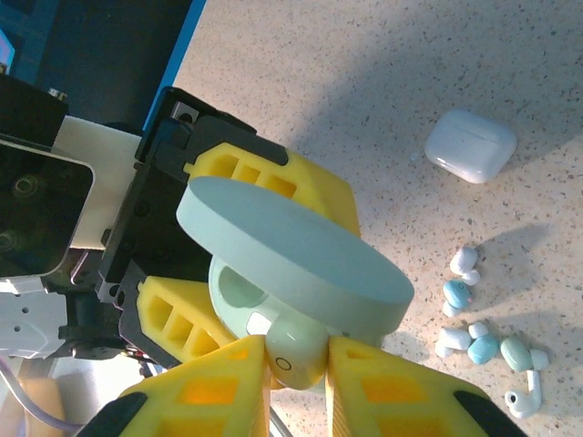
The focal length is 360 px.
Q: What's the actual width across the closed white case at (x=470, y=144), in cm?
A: 5.8 centimeters.
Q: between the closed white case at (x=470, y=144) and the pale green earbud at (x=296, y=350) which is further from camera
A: The closed white case.
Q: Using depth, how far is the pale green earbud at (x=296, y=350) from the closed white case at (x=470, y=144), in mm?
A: 233 millimeters.
